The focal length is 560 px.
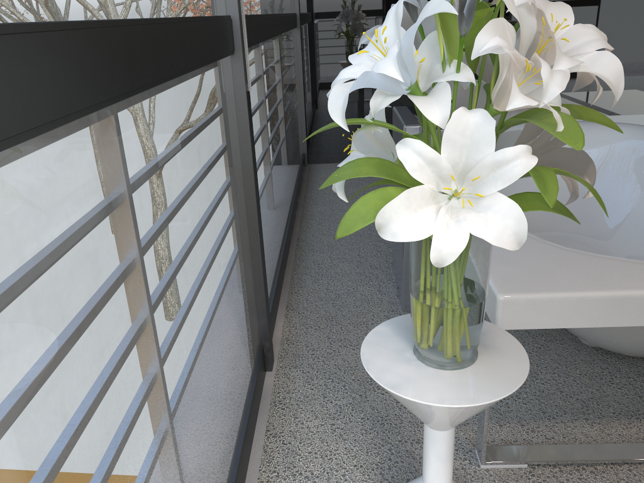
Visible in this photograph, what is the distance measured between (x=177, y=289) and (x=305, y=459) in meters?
7.31

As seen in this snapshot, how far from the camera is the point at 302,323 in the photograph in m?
2.09

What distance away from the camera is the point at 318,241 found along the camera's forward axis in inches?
111

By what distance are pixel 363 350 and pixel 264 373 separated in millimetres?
795

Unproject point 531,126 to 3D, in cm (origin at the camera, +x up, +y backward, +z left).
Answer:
(18, -91, -34)

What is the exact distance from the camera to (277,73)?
147 inches

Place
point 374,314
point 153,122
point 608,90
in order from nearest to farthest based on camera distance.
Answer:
1. point 374,314
2. point 608,90
3. point 153,122

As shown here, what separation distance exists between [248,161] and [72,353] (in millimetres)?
825

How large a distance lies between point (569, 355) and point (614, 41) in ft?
9.83

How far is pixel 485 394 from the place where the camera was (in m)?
0.93

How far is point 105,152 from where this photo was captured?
3288mm

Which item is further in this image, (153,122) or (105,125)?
(153,122)

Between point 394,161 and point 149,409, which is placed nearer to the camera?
point 394,161

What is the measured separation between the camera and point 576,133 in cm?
71

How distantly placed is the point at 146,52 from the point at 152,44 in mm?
31

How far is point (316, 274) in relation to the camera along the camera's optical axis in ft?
8.13

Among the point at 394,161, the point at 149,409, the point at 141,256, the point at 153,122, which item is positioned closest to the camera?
the point at 394,161

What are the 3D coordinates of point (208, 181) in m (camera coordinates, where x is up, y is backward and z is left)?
(0.14, -1.46, 0.30)

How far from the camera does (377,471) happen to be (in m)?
1.41

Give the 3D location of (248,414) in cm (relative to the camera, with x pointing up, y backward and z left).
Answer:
(-47, -148, 20)

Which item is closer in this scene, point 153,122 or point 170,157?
point 170,157

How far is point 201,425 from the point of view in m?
2.45

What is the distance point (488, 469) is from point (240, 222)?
4.32ft
